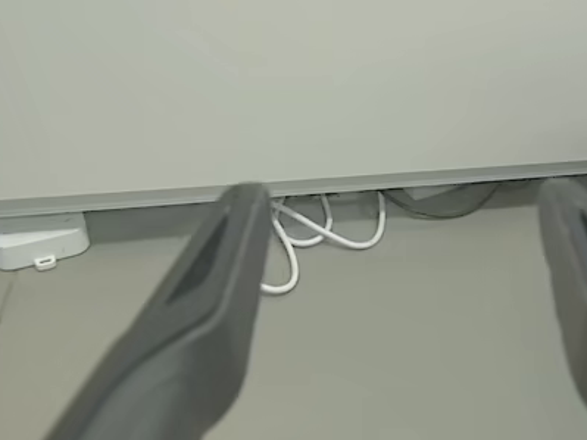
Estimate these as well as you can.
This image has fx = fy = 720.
- I'm trying to tell which is farther from the camera, the spot at 224,261 or the spot at 352,156.
= spot at 352,156
- Please tell me the depth of the spot at 502,91 as seen from the camera. Measure in cm.
= 75.8
- From the spot at 271,28, how far is the spot at 21,218 (cm)?
= 34.5
- Give me the depth of the spot at 144,365. Measure in cm.
= 8.0
